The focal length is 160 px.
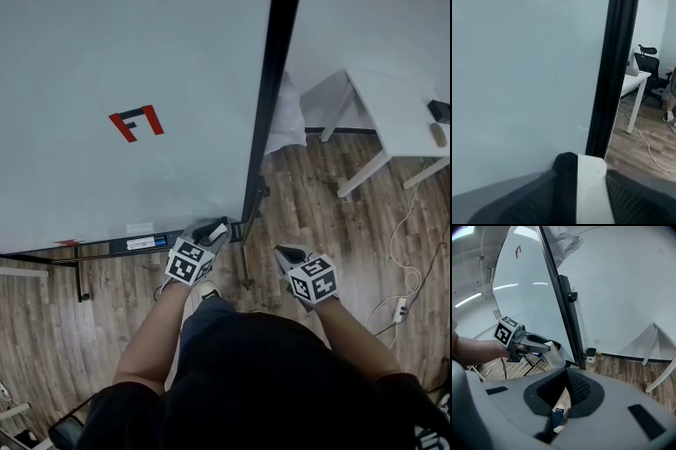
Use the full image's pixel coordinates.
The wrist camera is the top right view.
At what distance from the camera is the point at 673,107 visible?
2150 millimetres

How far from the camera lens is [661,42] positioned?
2.709 m

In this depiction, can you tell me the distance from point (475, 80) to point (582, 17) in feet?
0.269

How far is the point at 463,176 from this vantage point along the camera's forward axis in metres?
0.077

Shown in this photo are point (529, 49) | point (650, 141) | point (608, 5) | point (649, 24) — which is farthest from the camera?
point (649, 24)

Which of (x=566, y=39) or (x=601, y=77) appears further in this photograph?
(x=601, y=77)

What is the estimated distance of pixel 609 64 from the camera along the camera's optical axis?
0.150m

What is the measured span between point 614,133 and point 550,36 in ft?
6.177

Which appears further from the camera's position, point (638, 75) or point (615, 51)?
point (638, 75)

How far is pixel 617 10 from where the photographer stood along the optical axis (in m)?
0.123

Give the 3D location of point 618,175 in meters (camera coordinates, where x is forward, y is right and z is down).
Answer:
(0.094, 0.033, 0.040)

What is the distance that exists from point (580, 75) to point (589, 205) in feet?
0.307

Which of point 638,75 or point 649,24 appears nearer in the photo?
point 638,75

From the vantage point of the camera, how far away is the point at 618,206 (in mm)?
86

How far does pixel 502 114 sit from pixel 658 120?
8.375ft

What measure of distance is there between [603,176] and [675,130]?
240.6 cm

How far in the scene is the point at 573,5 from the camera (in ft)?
0.291

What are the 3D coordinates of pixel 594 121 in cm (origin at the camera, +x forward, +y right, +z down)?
(18.0, 3.4, 1.1)

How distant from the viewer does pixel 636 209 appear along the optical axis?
71mm

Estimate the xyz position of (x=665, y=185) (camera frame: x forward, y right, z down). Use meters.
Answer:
(0.070, 0.051, 0.039)

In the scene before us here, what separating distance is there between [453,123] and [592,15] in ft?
0.372

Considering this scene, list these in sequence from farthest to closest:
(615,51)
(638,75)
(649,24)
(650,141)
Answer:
(649,24) → (650,141) → (638,75) → (615,51)

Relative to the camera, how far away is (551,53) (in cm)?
9.2
